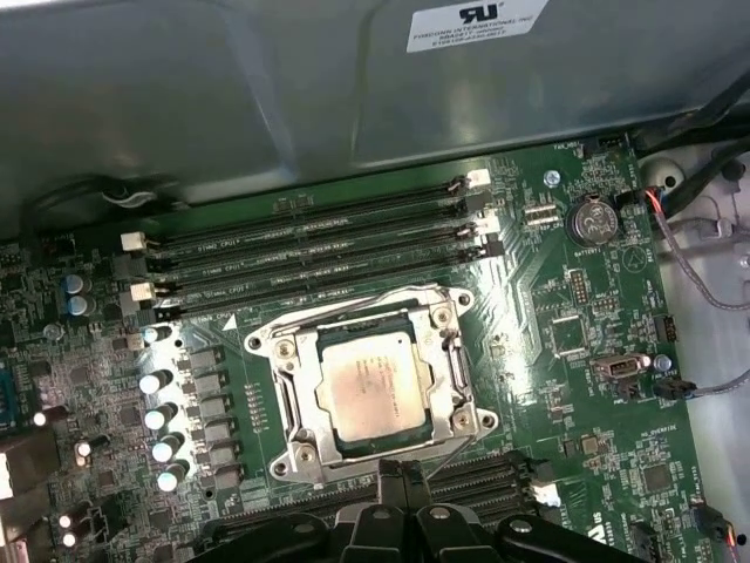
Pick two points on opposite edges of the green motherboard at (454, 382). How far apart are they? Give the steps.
Real size ≈ 28.0 cm
Opposite edges: (57, 450), (674, 345)
Size in the image = sqrt((674 - 57)^2 + (450 - 345)^2) = 626 px
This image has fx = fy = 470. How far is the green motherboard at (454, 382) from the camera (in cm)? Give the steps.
Distance = focal length * real size / size in the image = 470 * 28.0 / 626 = 21.0 cm
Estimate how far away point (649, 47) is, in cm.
13.5
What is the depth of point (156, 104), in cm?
11.6
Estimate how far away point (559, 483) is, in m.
0.211
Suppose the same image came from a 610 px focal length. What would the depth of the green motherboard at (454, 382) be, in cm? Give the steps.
Distance = focal length * real size / size in the image = 610 * 28.0 / 626 = 27.3 cm
